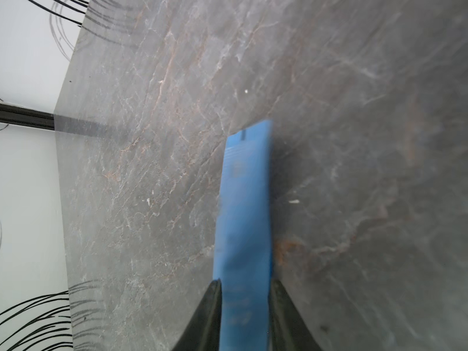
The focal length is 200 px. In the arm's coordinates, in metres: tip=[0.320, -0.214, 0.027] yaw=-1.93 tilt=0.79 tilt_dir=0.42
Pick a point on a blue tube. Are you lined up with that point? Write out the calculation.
Blue tube: at (254, 254)
Where the gripper would land if lowered straight down: (253, 282)
Gap right in the picture ≈ 0.000 m
Gap up in the picture ≈ 0.013 m
Picture right, in the arm's axes = (cos(yaw), sin(yaw)) = (cos(-1.93), sin(-1.93)) = (-0.352, -0.936)
Picture up, in the arm's axes = (-sin(yaw), cos(yaw)) = (0.936, -0.352)
Move = gap right * picture right + gap up * picture up = 0.000 * (-0.352, -0.936) + 0.013 * (0.936, -0.352) = (0.012, -0.005) m
Target = tip + move = (0.320, -0.214) + (0.012, -0.005) = (0.332, -0.219) m
Distance to move = sqrt(0.012^2 + (-0.005)^2) = 0.013 m
Lined up (within 0.02 m)? 0.013 < 0.02, so yes
